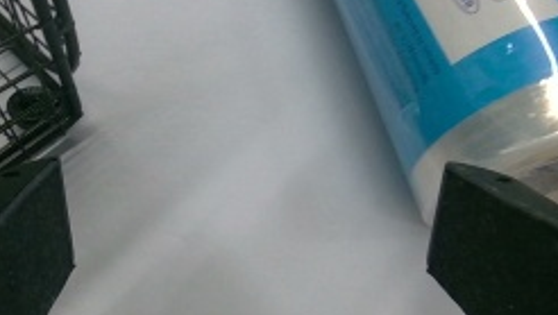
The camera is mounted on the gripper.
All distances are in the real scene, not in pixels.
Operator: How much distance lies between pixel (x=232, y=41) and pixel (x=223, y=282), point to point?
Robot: ~8.8 centimeters
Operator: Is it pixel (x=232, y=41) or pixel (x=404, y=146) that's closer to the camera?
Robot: pixel (x=404, y=146)
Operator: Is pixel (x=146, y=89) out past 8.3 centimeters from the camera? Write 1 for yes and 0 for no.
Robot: 1
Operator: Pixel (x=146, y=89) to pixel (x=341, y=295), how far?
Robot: ~9.3 centimeters
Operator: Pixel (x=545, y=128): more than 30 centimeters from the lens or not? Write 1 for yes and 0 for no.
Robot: 0
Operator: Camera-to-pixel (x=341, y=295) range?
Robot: ~14.6 centimeters
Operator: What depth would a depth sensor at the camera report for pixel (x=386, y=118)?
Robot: ~15.1 centimeters
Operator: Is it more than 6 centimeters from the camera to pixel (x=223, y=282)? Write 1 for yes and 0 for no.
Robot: 1
